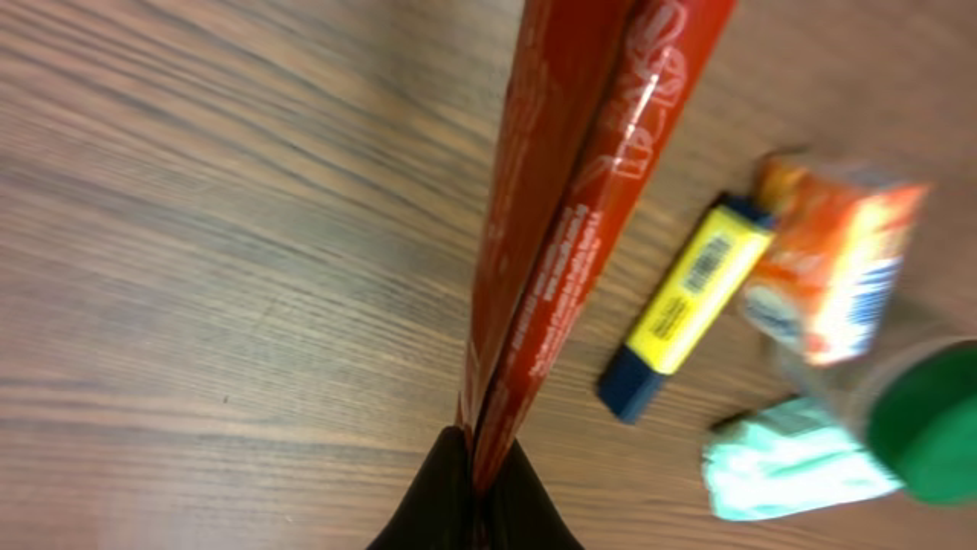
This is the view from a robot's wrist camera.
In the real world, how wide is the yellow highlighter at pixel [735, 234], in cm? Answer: 2.5 cm.
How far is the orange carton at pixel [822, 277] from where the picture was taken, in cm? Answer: 18.4 cm.
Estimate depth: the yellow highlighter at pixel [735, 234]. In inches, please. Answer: 7.9 in.
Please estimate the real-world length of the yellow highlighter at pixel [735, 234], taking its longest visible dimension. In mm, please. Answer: 111 mm.
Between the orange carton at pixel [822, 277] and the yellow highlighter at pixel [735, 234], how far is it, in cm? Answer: 3.4 cm.
